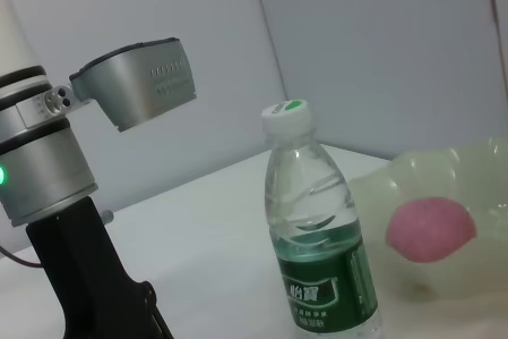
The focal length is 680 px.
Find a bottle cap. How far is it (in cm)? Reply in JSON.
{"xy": [287, 119], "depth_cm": 42.4}
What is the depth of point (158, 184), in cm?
94.5
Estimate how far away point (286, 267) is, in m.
0.450
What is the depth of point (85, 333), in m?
0.411
